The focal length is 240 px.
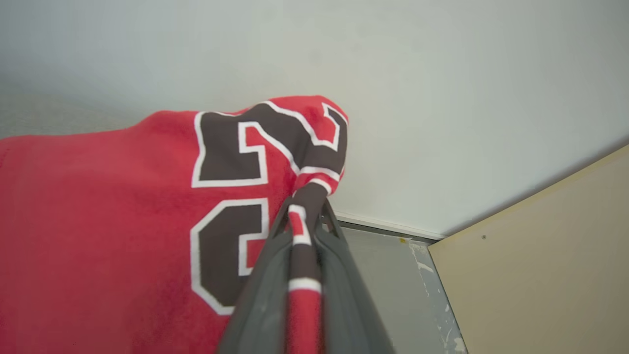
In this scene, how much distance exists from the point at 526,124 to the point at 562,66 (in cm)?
11.2

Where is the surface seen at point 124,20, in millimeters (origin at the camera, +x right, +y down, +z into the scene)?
(-234, -212, 280)

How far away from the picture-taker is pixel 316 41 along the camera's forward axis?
31.9 cm

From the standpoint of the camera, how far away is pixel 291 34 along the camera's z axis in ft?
1.022

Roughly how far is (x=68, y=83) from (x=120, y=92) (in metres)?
0.070

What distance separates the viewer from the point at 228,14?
28.8 centimetres

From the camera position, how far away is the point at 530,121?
0.443 meters

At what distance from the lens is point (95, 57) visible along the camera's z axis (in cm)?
30.6

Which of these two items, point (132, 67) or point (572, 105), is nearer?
point (132, 67)

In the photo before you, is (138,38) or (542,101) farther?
(542,101)

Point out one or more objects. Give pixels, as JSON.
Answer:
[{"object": "garment", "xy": [98, 221]}, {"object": "big dark number", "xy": [231, 148]}]

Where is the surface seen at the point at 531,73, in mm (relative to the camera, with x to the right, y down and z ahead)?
(345, -194, 369)

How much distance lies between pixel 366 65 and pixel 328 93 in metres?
0.067

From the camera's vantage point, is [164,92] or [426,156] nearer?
[164,92]

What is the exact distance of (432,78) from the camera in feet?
1.219

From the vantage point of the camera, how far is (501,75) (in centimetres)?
37.4

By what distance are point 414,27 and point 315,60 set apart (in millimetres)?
139

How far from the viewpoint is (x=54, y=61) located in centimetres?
30.3
